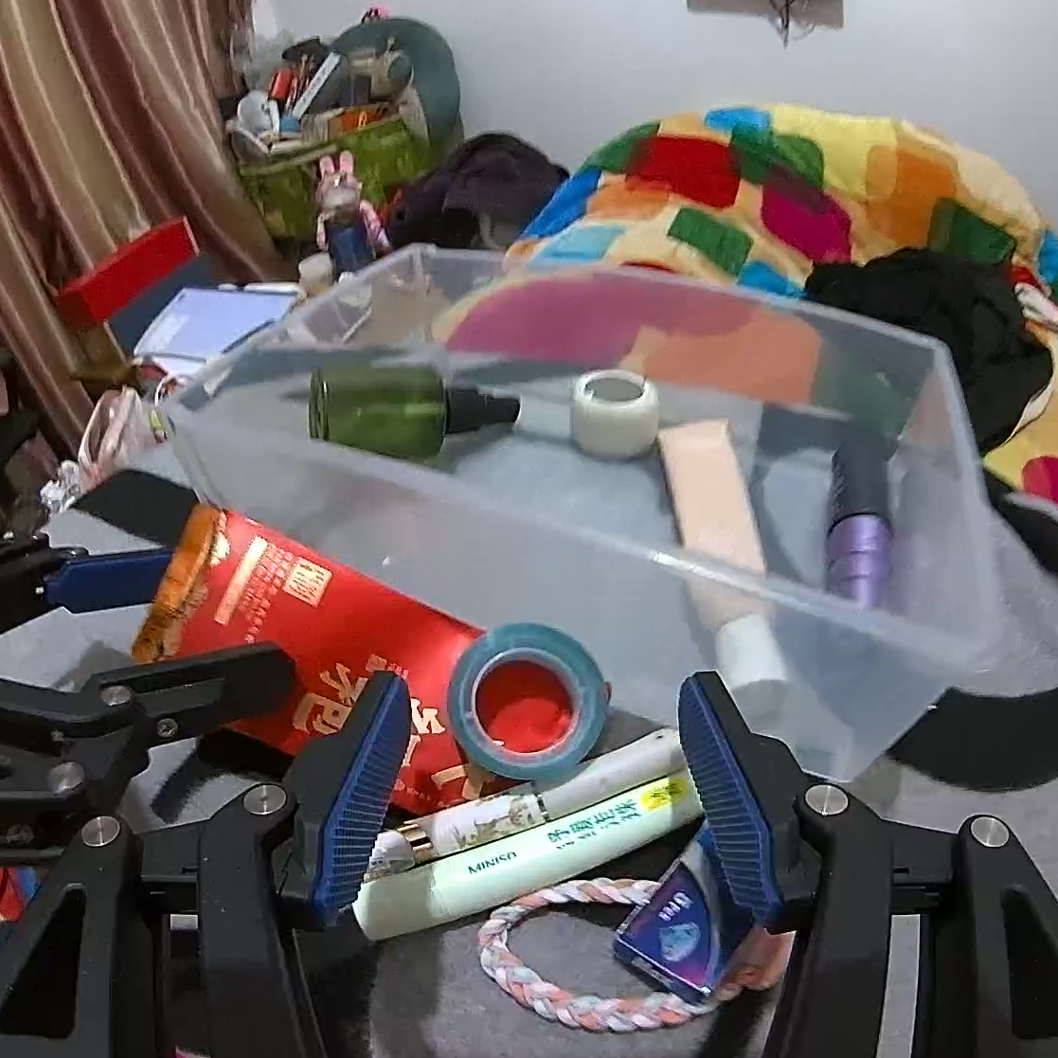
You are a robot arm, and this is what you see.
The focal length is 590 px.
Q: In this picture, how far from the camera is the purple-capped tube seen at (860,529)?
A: Its depth is about 18.5 centimetres.
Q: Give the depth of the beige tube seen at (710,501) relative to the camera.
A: 21.4 centimetres.
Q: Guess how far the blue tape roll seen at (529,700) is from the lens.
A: Depth: 14.6 centimetres.
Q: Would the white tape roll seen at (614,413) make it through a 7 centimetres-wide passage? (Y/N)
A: Y
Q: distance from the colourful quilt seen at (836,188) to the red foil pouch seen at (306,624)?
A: I'd say 84.6 centimetres.
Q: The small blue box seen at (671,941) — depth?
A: It's about 10.6 centimetres away.
